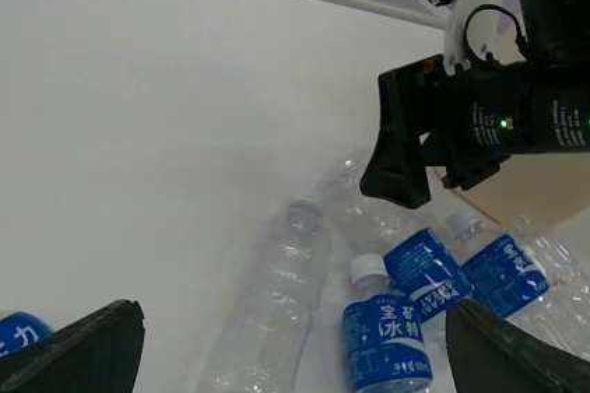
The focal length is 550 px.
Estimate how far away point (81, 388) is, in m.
0.111
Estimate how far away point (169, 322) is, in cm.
39.7
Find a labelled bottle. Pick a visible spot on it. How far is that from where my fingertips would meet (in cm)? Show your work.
Where the fingertips would meet: pixel (294, 306), depth ≈ 14.9 cm
Labelled bottle: pixel (245, 389), depth ≈ 39.0 cm
Forward = object depth - fingertip depth = 39.0 - 14.9 = 24.1 cm
Right of the fingertips ≈ -4.4 cm
Down from the fingertips ≈ 8.5 cm
Straight-line distance = √(forward² + right² + down²) = √(24.1² + (-4.4)² + 8.5²) = 25.9 cm
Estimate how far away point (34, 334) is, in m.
0.302
